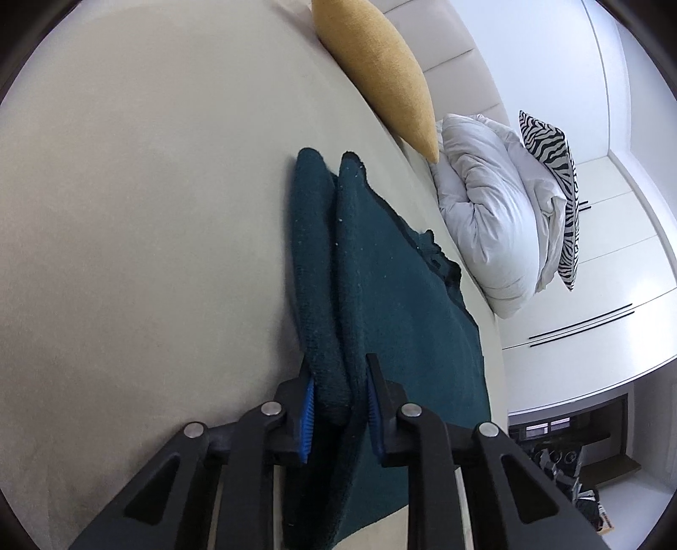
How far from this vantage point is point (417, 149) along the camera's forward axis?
1.428 feet

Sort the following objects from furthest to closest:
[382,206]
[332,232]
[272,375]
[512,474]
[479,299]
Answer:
[479,299], [382,206], [332,232], [272,375], [512,474]

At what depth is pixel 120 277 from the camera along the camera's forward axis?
5.7 cm

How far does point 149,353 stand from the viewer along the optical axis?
0.199 feet

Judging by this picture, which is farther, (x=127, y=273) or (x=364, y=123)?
(x=364, y=123)

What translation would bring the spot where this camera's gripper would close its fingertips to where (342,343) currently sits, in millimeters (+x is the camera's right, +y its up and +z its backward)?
(2, 11, 13)

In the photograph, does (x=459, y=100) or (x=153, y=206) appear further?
(x=459, y=100)

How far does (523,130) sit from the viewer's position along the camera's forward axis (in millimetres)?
510

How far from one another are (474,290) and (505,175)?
12.01 inches

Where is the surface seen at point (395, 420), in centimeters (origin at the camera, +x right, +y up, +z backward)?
(1.8, -4.2, -7.5)

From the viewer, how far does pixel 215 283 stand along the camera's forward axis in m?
0.086

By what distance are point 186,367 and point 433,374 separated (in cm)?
20.2

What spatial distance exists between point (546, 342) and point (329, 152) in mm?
2001

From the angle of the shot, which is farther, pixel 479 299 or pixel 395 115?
pixel 479 299

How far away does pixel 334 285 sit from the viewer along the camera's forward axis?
5.04 inches

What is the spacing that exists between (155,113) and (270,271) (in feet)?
0.308

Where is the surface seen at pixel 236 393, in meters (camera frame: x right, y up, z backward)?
(-0.036, -0.036, -0.081)

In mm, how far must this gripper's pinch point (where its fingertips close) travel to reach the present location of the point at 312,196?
88

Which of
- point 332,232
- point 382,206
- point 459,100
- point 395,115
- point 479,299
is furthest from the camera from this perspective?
point 459,100

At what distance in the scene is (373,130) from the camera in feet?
1.001

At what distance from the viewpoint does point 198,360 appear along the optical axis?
0.240 feet

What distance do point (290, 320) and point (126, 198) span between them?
3.33 inches

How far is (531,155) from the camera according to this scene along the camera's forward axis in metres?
0.508

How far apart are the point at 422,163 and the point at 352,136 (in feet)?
1.481

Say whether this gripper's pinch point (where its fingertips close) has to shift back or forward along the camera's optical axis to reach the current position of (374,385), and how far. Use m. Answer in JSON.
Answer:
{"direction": "back", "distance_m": 0.033}

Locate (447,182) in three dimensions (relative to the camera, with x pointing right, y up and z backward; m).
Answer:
(0.296, 0.300, -0.632)

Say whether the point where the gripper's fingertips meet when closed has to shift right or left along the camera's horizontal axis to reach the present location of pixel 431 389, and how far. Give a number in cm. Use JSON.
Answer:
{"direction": "right", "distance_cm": 7.8}
